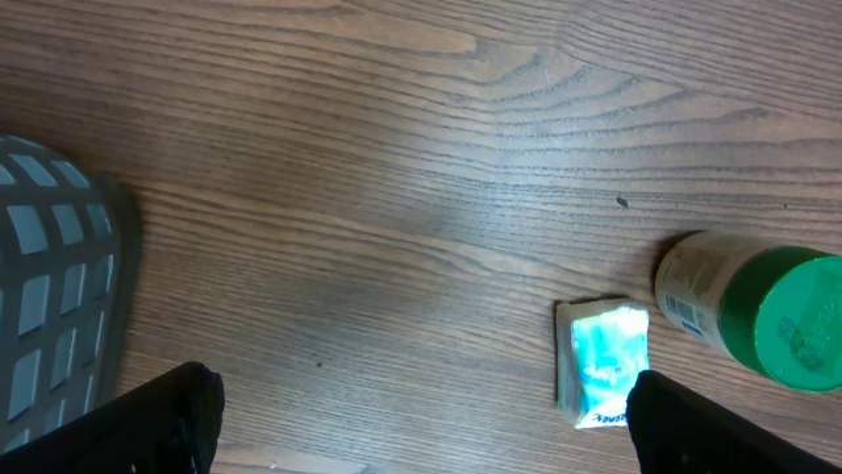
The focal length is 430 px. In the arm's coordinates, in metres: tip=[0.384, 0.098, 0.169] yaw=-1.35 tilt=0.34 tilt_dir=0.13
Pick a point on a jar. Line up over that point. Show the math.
Jar: pixel (746, 289)
Going straight down, the gripper lands at: (411, 258)
Gap right in the image ≈ 0.159 m
Gap up in the image ≈ -0.001 m
Image right, in the arm's axes = (cos(yaw), sin(yaw)) = (cos(-1.35), sin(-1.35)) = (0.219, -0.976)
Image up, in the arm's axes = (-sin(yaw), cos(yaw)) = (0.976, 0.219)
Move = gap right · image right + gap up · image up = 0.159 · (0.219, -0.976) + (-0.001) · (0.976, 0.219) = (0.034, -0.155) m
New position = tip + move = (0.384, 0.098) + (0.034, -0.155) = (0.418, -0.057) m
Distance to move = √(0.034² + (-0.155)²) = 0.159 m
Lined up to begin with (within 0.02 m)? 0.159 ≥ 0.02, so no
